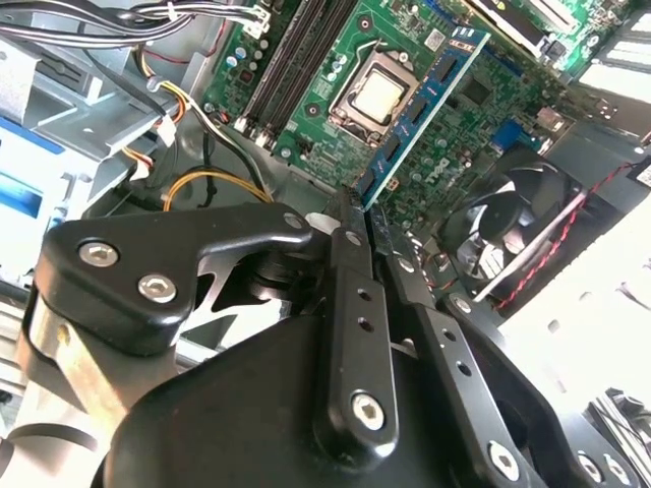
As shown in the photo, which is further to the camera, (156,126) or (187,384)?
(156,126)

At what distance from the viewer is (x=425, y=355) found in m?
0.089

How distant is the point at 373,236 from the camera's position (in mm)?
139

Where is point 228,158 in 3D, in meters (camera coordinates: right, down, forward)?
(-0.085, -0.074, 0.358)

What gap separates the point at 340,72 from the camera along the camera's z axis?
0.316 m

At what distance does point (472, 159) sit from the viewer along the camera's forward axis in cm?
35.2

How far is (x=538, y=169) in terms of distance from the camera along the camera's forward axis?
26.6 centimetres

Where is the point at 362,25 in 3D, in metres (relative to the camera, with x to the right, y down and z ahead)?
(0.029, -0.160, 0.299)

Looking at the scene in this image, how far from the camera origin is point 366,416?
2.56 inches

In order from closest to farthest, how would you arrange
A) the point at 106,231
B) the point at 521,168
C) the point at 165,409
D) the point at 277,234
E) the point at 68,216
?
the point at 165,409 < the point at 106,231 < the point at 277,234 < the point at 68,216 < the point at 521,168

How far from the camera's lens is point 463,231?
309mm

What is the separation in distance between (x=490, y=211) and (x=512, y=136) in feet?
0.311

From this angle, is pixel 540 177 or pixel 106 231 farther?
pixel 540 177

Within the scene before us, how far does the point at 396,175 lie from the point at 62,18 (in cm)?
26.0

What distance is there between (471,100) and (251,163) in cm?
19.0

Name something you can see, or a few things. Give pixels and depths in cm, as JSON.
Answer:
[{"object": "processor socket", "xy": [378, 94], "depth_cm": 31.9}, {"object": "fan", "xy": [520, 219], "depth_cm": 25.6}]

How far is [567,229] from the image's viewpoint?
22.2 cm

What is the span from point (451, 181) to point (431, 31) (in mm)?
126
